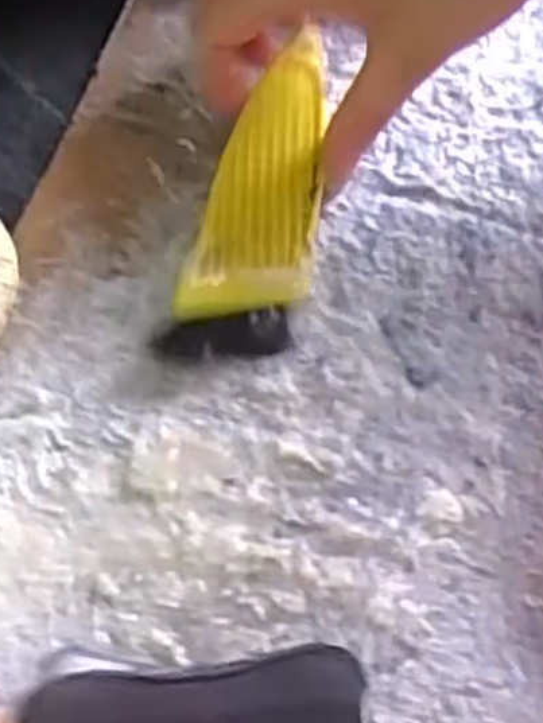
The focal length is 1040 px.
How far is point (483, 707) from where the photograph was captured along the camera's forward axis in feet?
1.019

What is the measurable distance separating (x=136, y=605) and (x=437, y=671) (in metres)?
0.088

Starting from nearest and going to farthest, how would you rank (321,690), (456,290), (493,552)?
(321,690)
(493,552)
(456,290)

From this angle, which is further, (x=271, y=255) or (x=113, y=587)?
(x=271, y=255)

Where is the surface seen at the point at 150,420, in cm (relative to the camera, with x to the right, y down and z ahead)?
(-3.9, 1.8, 33.8)

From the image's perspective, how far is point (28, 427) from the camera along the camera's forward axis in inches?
13.16

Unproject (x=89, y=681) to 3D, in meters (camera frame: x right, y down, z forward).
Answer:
(-0.045, 0.078, 0.267)

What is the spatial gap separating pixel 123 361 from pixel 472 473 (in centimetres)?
11.8

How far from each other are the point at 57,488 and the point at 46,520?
1.0cm

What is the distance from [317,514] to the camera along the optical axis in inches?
12.92

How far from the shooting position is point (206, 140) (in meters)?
0.385

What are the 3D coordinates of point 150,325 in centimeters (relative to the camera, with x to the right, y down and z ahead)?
(-4.0, -1.2, 34.4)

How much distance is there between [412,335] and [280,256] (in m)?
0.052

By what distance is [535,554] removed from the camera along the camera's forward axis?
1.079 feet

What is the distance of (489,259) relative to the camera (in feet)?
1.208

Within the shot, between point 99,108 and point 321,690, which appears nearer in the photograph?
point 321,690

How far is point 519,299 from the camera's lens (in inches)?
14.22

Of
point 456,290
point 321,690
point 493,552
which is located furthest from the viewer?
point 456,290

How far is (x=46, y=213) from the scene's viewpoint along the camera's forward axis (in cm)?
36.7

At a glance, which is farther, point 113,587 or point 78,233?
point 78,233

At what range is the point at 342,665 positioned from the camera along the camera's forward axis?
0.297 metres

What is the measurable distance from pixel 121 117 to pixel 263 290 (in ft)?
0.320

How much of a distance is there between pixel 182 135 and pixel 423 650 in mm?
197
